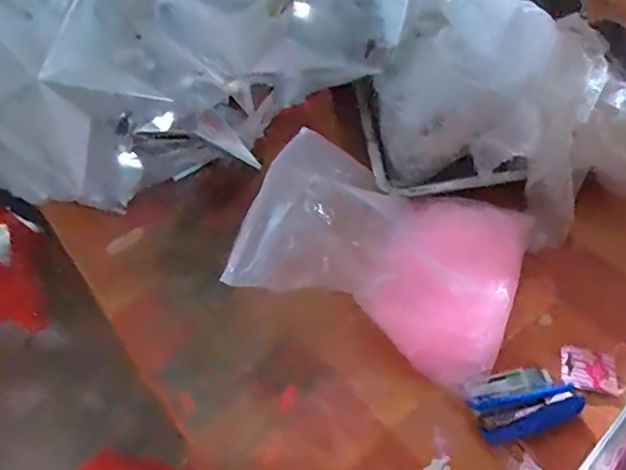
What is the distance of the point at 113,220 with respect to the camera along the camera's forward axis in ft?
2.49

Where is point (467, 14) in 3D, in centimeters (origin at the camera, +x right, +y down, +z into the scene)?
(19.5, -27.6, 63.3)

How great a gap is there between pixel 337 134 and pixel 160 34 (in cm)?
28.6

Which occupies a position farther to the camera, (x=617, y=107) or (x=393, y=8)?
(x=393, y=8)

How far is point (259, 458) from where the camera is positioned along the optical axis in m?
0.53

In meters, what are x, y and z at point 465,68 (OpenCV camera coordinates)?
(0.202, -0.221, 0.670)

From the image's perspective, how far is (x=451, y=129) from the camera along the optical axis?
2.249ft

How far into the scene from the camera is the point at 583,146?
63.9 cm

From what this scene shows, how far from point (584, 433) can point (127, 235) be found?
64.8 centimetres

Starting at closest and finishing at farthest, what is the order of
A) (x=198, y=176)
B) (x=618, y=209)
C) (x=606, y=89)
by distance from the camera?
(x=606, y=89) → (x=618, y=209) → (x=198, y=176)

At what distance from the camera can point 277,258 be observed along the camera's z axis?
53.7 cm

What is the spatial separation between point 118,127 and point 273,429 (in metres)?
0.40

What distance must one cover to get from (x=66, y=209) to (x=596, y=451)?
2.264ft

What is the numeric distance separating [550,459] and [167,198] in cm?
59.9

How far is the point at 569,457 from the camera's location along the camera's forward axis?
504mm

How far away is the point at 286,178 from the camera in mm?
548

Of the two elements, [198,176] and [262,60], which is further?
[198,176]

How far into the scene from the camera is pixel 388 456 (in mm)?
530

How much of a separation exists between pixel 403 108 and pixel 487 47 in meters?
0.14

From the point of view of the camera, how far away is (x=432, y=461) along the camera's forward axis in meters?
0.52

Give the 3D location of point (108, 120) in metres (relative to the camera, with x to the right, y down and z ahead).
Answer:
(-0.242, -0.136, 0.621)

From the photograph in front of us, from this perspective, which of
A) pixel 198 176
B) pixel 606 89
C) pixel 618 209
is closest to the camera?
pixel 606 89
